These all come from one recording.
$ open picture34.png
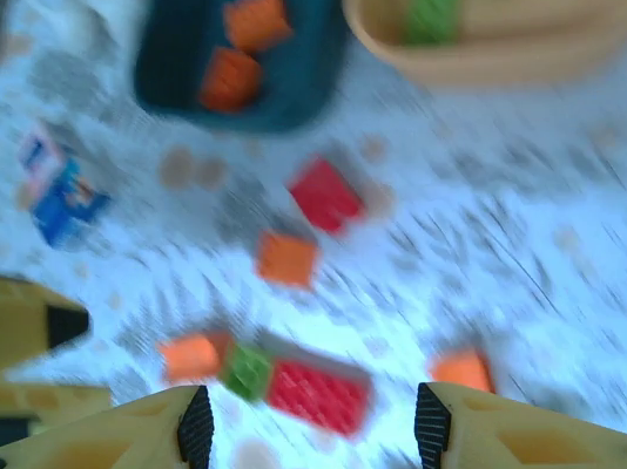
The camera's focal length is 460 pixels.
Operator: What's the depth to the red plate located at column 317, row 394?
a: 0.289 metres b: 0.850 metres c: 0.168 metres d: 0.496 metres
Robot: a
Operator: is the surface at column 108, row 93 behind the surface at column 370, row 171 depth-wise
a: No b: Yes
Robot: b
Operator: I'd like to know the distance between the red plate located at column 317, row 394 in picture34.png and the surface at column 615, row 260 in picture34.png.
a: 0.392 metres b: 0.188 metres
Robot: b
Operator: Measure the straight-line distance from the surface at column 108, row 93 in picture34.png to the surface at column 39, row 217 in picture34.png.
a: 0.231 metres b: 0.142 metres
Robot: b
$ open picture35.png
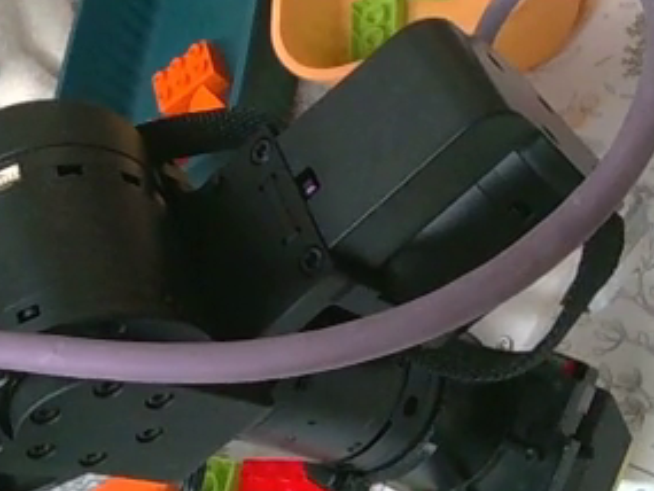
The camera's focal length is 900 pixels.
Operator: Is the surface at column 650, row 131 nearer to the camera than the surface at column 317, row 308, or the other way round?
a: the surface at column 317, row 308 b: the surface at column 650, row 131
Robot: b
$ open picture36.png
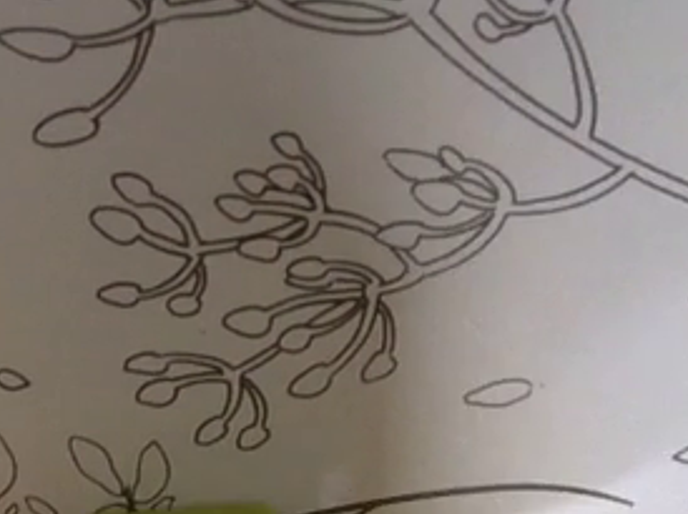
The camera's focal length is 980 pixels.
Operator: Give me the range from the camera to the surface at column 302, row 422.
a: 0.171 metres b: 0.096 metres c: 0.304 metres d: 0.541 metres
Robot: b
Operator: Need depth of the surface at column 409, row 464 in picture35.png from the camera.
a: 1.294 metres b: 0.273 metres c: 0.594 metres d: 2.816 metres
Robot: b
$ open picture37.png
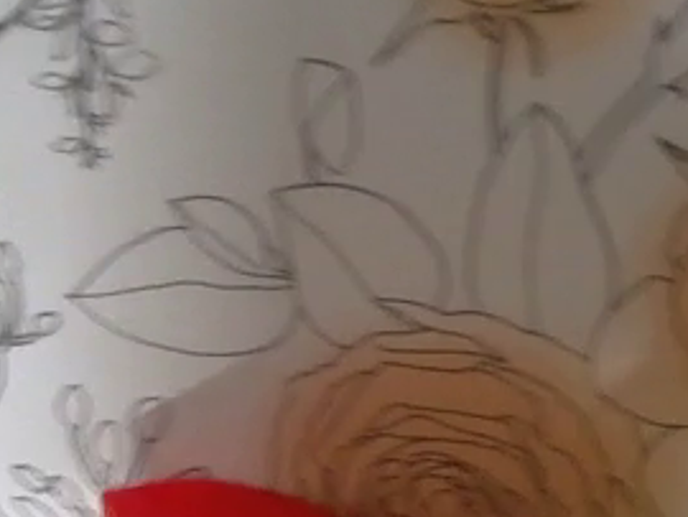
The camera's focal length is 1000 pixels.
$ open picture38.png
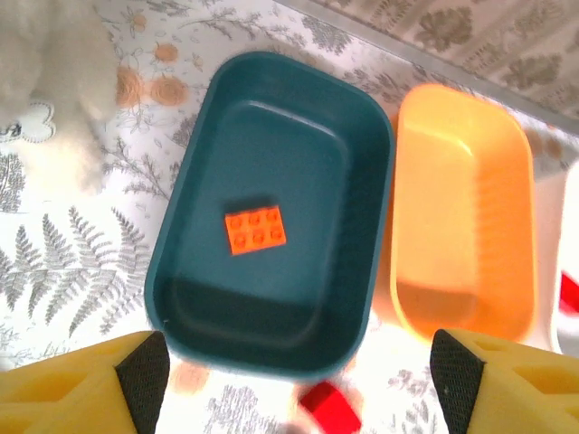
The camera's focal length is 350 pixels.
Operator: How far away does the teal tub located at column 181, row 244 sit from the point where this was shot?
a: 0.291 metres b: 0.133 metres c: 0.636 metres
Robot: a
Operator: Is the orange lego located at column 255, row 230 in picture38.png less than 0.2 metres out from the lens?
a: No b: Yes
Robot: a
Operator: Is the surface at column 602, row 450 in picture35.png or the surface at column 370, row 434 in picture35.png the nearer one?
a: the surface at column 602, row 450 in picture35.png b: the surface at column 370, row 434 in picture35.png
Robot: b
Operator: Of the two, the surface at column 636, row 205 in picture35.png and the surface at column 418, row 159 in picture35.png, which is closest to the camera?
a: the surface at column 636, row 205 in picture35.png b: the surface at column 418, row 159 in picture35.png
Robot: b
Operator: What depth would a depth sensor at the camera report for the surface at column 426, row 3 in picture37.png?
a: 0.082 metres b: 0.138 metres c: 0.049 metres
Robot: a
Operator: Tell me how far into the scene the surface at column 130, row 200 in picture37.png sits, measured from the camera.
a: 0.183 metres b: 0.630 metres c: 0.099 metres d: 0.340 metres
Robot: c
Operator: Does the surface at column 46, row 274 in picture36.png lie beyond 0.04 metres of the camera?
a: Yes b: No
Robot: a
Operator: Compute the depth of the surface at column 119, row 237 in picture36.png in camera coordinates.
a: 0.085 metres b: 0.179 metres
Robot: a
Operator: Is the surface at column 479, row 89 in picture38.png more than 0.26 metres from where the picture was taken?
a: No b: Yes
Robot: b
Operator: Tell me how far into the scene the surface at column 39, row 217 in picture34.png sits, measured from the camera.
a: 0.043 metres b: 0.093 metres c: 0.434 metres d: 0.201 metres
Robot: c
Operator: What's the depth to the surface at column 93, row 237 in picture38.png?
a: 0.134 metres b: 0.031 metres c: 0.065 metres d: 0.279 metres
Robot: d
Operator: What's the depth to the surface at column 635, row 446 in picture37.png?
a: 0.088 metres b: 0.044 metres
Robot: a
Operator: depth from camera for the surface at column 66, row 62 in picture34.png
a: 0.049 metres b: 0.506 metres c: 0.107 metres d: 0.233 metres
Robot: b
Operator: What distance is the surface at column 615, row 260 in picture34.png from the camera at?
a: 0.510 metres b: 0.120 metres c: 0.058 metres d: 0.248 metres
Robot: d
